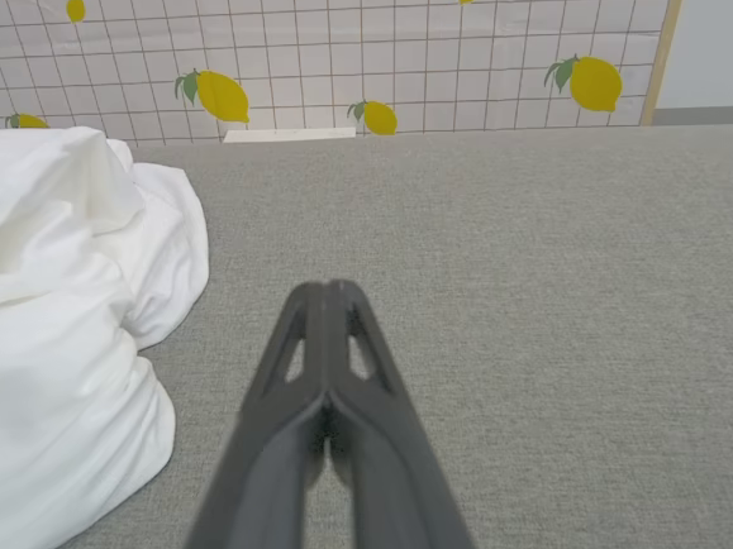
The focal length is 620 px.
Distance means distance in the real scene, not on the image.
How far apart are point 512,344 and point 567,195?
14.8cm

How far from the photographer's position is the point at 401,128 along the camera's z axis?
1021 mm

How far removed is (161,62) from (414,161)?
2.124 ft

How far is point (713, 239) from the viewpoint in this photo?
367 millimetres

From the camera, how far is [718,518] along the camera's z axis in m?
0.242

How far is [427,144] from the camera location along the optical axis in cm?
48.8

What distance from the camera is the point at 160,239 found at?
32.7 cm

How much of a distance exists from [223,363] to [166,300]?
48 millimetres

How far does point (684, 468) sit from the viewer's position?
0.255 meters

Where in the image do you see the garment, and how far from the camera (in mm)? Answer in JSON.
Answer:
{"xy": [12, 357], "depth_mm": 237}

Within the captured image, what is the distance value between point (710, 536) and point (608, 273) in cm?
14.4

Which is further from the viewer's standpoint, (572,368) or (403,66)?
(403,66)

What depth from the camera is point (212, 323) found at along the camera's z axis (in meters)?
0.321

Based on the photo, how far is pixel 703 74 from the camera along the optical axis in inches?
45.28

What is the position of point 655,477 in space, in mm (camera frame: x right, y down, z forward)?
(111, 79, 253)

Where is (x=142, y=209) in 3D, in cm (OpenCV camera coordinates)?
(-12.8, -3.8, 34.4)

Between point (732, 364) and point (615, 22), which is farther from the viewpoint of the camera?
point (615, 22)

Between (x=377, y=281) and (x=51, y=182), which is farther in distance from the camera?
(x=377, y=281)
